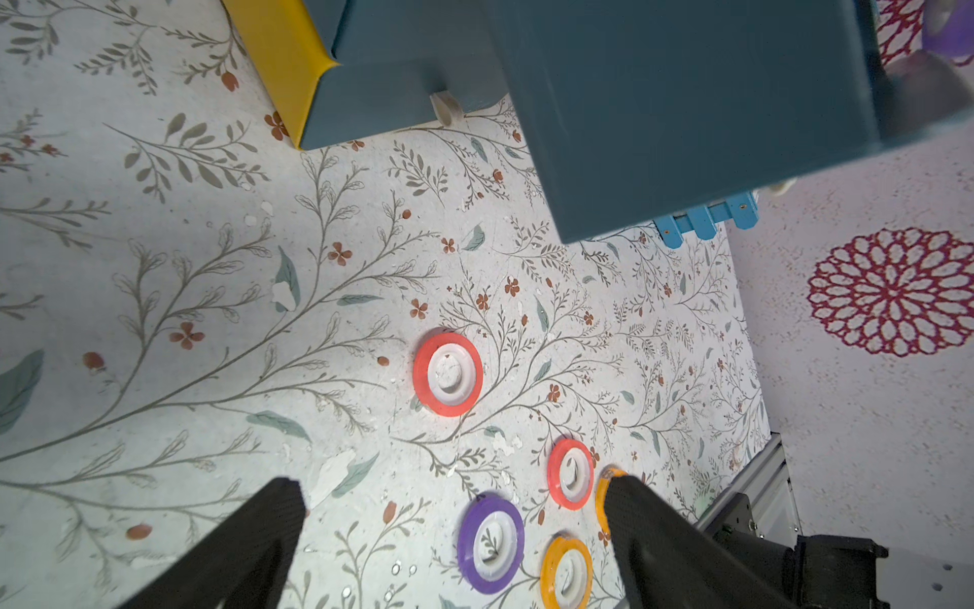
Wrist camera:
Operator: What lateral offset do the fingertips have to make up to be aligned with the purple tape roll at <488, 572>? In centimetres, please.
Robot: 1.8 centimetres to the right
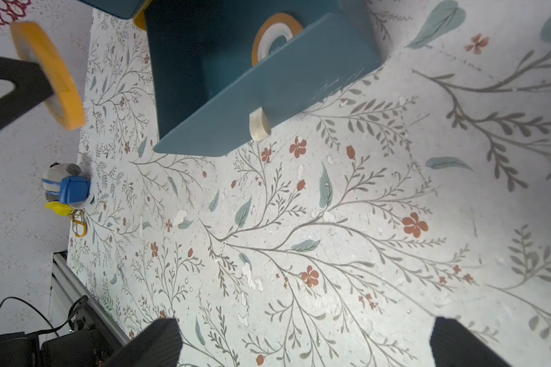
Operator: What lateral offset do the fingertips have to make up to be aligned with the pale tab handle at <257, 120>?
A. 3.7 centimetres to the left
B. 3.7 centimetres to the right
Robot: A
